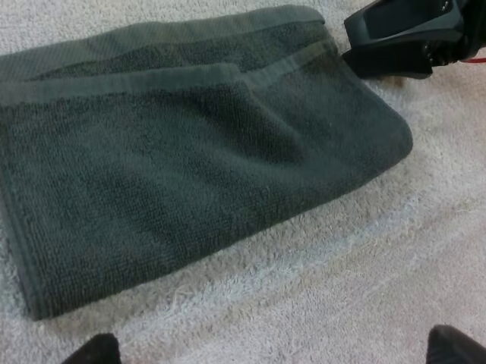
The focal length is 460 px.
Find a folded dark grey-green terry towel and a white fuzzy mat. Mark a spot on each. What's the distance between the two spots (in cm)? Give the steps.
Folded dark grey-green terry towel: at (190, 152), depth ≈ 27.3 cm
White fuzzy mat: at (342, 288), depth ≈ 30.4 cm
Difference in the image plane ≈ 12.9 cm
Depth difference = 30.4 - 27.3 = 3.1 cm
Total distance = √(difference in the image plane² + depth difference²) = √(12.9² + 3.1²) = 13.3 cm
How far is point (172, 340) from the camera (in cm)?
24.3
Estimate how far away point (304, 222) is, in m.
0.30
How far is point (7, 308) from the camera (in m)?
0.21
